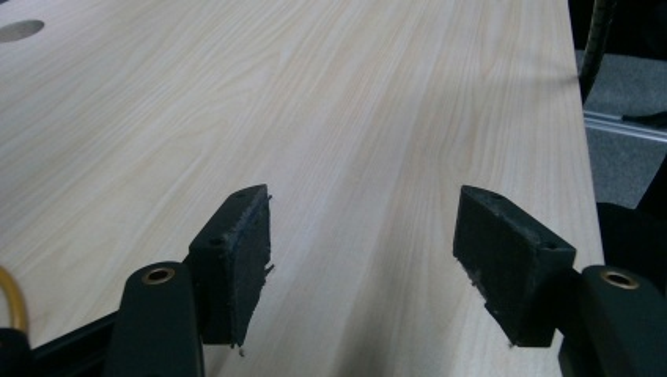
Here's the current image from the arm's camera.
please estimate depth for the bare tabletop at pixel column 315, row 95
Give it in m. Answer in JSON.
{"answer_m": 0.252}
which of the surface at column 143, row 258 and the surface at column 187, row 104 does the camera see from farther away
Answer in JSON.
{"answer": "surface at column 187, row 104"}
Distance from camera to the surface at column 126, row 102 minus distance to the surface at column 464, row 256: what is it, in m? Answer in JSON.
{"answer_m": 0.154}
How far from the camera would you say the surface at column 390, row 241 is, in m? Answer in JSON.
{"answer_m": 0.170}
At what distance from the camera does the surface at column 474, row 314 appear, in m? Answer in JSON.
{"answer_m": 0.145}
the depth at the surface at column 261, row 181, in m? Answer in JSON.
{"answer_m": 0.199}
